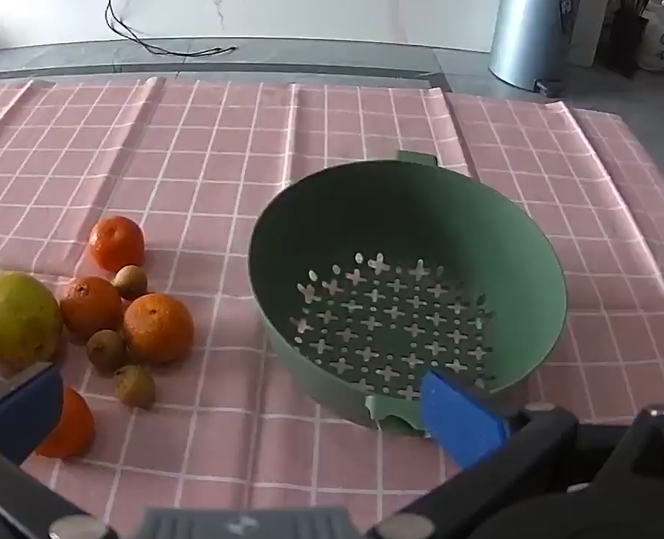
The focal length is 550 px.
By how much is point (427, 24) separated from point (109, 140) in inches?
56.18

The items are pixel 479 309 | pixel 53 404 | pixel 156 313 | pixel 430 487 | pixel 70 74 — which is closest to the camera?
pixel 53 404

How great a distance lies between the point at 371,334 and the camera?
0.384 metres

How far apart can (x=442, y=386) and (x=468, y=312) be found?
0.293 meters

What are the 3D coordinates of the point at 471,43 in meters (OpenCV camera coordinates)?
(0.488, -0.741, 1.715)

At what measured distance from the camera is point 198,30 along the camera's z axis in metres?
1.651

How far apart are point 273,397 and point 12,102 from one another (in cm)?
50.9

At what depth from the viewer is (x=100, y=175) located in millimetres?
487

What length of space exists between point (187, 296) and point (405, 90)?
15.35 inches

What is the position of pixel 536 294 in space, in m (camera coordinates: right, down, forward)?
(0.132, 0.017, 0.342)

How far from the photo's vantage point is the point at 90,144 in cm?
52.4

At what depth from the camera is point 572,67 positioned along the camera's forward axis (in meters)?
1.747

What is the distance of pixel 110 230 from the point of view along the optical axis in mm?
386

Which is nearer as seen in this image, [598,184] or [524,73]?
[598,184]

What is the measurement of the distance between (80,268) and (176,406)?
14.9 cm

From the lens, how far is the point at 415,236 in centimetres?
41.4

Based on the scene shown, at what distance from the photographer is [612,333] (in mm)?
397

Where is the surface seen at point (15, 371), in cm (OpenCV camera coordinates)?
(-21.4, 7.3, 33.3)

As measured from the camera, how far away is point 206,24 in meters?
1.638

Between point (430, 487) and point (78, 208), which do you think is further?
point (78, 208)

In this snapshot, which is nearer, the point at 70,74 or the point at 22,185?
the point at 22,185

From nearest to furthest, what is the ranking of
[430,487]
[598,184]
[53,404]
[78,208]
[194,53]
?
[53,404]
[430,487]
[78,208]
[598,184]
[194,53]

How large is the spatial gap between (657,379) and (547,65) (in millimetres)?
1396
